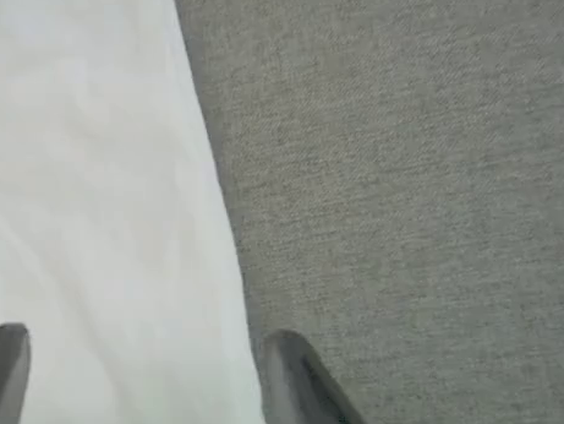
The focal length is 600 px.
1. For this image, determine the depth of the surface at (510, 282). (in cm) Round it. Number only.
15
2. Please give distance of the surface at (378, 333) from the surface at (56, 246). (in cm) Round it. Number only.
8
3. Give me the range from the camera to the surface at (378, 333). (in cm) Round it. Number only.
15
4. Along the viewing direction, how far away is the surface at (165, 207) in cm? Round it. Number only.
15
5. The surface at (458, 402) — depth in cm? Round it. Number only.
14
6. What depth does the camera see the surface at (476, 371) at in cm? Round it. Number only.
14
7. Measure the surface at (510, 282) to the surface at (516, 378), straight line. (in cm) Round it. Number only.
2
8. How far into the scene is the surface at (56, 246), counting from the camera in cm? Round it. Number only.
15
